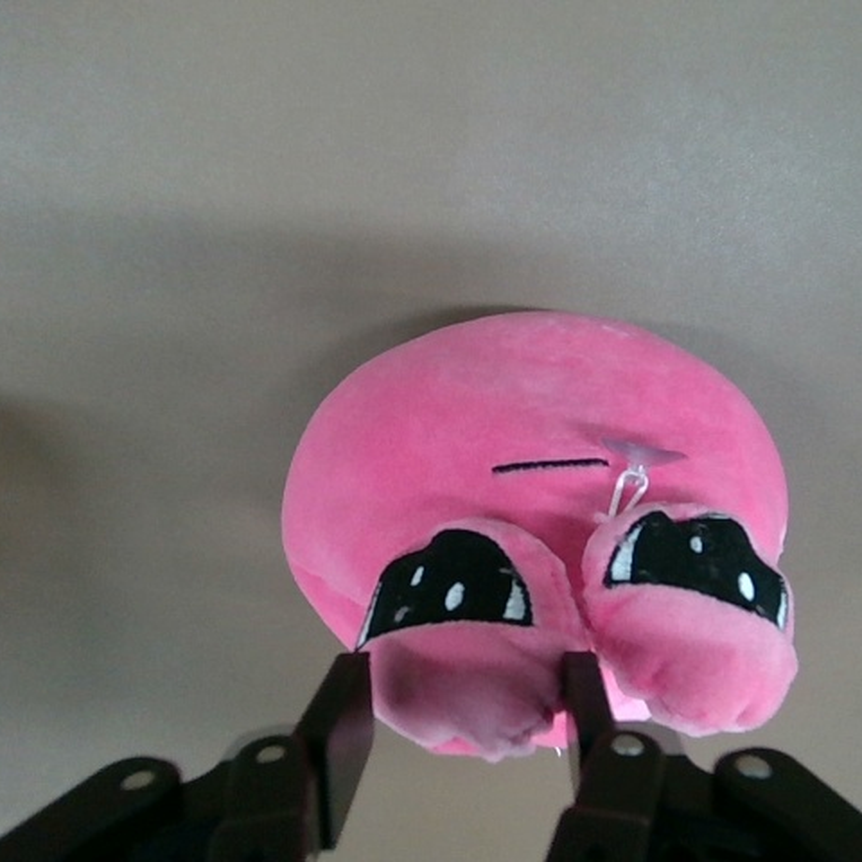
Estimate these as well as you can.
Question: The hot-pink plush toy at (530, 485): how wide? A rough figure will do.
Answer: 17 cm

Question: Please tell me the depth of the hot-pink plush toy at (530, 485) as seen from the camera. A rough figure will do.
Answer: 20 cm

